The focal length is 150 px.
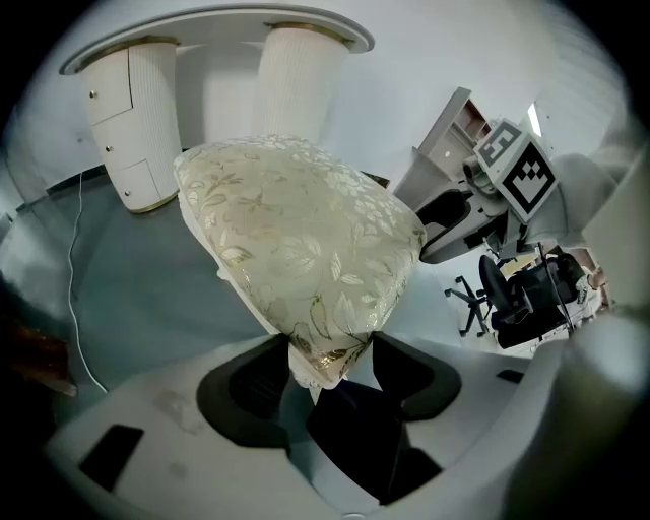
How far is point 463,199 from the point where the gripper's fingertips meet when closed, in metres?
0.232

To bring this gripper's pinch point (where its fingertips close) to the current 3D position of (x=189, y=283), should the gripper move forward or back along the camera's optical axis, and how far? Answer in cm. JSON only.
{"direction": "forward", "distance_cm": 26.1}

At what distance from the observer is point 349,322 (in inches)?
3.38

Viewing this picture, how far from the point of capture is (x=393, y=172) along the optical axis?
1115mm

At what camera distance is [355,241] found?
4.62 inches

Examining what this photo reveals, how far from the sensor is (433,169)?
0.835m

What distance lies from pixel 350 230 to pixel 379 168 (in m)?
1.242

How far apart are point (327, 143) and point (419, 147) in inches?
28.01

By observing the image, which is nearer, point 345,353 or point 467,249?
point 345,353

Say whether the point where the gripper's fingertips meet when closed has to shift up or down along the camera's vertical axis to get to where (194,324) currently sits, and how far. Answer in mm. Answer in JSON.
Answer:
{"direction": "down", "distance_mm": 124}

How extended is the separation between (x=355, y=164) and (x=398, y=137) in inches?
14.51

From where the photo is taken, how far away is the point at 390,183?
120.5cm

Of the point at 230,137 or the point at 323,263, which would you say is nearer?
the point at 323,263

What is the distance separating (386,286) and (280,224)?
8.8 cm

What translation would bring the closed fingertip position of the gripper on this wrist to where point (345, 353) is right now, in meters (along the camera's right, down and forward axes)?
(0.002, 0.000, -0.033)

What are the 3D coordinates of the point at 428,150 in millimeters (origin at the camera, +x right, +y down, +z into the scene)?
(737, -792, 867)

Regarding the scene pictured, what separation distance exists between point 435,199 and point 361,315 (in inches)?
8.79

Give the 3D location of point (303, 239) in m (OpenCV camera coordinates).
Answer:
(-0.017, -0.014, 0.107)

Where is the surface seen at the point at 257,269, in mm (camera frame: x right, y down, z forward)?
(-43, 7, 90)

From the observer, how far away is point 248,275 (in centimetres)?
8.8

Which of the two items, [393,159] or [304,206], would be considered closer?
[304,206]

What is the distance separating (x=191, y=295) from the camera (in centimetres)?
35.7

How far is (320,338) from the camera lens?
0.077 meters

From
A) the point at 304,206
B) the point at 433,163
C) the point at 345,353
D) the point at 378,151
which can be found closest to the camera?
the point at 345,353

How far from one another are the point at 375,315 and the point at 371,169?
126.7cm

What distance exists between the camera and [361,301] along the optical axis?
0.313ft

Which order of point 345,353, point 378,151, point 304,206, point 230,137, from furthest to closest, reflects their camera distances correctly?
1. point 378,151
2. point 230,137
3. point 304,206
4. point 345,353
